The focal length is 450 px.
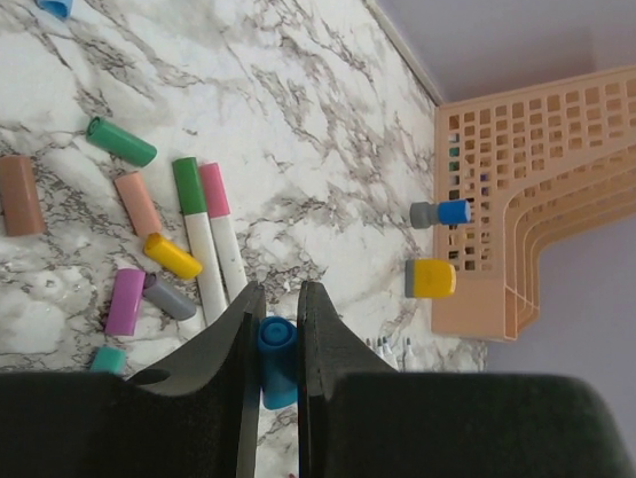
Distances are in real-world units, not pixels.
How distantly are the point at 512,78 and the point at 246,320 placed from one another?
2.178 ft

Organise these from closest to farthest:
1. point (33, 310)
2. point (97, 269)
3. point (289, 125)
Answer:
point (33, 310), point (97, 269), point (289, 125)

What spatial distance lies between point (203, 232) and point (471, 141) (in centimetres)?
47.6

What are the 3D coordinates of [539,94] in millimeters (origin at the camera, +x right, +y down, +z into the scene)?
(283, -185, 577)

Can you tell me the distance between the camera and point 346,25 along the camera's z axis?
424 mm

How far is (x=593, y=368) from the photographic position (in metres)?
0.77

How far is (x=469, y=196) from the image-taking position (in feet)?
1.96

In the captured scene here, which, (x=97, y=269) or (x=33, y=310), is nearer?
(x=33, y=310)

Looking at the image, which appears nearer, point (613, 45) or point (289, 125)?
point (289, 125)

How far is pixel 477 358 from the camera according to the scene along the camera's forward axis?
0.77 meters

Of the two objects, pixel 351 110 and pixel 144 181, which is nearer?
pixel 144 181

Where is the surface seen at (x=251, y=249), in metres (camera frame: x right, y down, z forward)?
(-0.043, 0.007, 0.290)

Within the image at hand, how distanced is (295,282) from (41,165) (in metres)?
0.19

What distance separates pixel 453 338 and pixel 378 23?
0.44 metres

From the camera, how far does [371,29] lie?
474 mm

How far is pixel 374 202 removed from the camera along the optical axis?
17.90 inches

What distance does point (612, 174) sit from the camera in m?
0.59

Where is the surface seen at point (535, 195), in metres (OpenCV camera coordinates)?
(0.301, -0.060, 0.626)

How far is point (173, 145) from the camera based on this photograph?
0.24 metres

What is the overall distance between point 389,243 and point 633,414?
1.853 feet

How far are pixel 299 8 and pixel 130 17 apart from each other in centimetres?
17.3

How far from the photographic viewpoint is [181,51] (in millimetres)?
248

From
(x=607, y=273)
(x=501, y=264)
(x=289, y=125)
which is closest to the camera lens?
(x=289, y=125)
